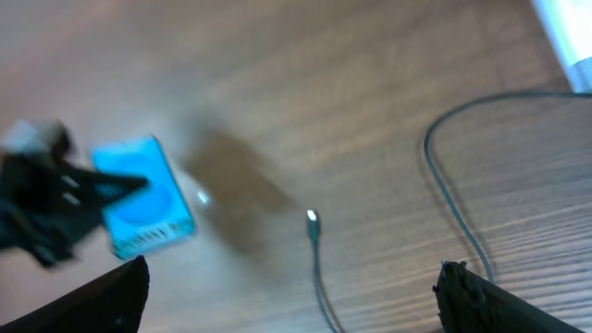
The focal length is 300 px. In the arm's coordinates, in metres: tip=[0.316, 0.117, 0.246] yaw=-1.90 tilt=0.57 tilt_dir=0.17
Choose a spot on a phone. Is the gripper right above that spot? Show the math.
Phone: at (143, 196)
Where the gripper would land: (361, 212)
Error right in the picture ~ -0.197 m
Error up in the picture ~ 0.018 m
Picture right, in the arm's axes = (cos(yaw), sin(yaw)) = (cos(-1.90), sin(-1.90)) = (-0.323, -0.946)
Picture up, in the arm's axes = (-sin(yaw), cos(yaw)) = (0.946, -0.323)
Move = error right * picture right + error up * picture up = -0.197 * (-0.323, -0.946) + 0.018 * (0.946, -0.323) = (0.081, 0.181) m
Target = tip + move = (0.316, 0.117) + (0.081, 0.181) = (0.397, 0.298) m
Length of the move = sqrt(0.081**2 + 0.181**2) = 0.198 m
Lined up (within 0.02 m)? 0.198 >= 0.02, so no
